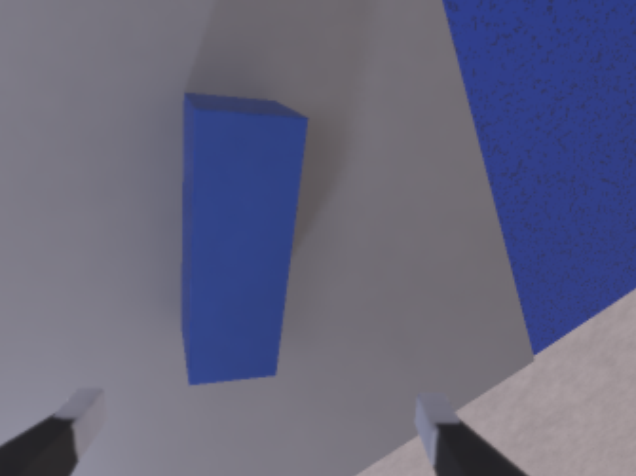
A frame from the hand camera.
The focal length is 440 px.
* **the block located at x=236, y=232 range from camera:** 168 millimetres
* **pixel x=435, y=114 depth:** 231 millimetres
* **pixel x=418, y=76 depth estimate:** 219 millimetres
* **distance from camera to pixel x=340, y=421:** 301 millimetres
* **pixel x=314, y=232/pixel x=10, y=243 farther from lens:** Pixel x=314, y=232
